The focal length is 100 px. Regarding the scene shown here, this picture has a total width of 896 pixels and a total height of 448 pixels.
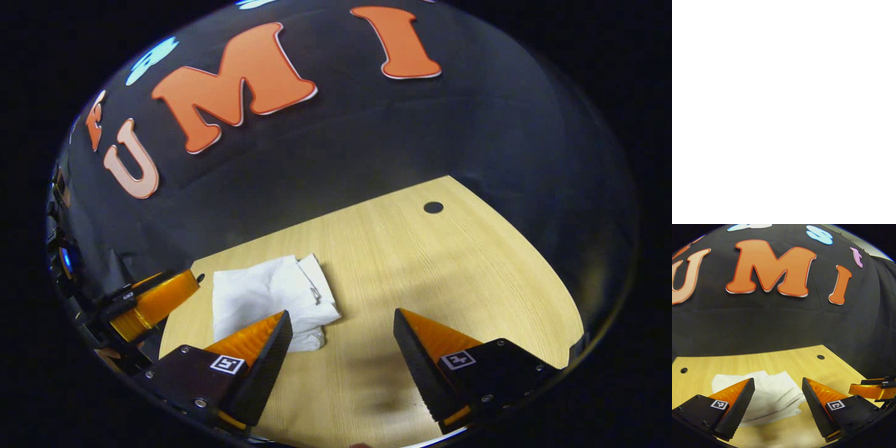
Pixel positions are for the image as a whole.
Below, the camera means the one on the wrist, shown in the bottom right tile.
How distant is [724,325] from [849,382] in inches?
25.80

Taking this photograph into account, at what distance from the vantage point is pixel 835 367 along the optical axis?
499 millimetres

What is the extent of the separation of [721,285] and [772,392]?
476mm

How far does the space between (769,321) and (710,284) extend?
28.4 centimetres

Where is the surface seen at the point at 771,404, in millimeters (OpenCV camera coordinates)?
(-41, 283, 279)

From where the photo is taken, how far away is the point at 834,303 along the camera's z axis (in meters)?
0.46

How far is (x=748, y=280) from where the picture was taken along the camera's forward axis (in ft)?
0.86

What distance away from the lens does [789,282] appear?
315 mm

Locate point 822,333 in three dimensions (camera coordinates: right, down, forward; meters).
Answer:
(0.241, -0.020, 0.596)

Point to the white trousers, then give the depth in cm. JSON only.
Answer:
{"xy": [766, 395], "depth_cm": 31.9}

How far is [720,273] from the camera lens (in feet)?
0.66

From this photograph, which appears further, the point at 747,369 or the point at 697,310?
the point at 747,369

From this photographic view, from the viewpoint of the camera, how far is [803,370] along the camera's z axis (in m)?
0.48

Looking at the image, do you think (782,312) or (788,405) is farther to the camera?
(782,312)

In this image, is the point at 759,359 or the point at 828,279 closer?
the point at 828,279

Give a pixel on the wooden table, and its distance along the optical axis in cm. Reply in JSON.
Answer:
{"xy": [797, 360], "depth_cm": 54.5}

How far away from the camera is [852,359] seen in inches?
28.94

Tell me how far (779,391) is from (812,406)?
11.97 inches

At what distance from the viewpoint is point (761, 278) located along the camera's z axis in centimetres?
27.0
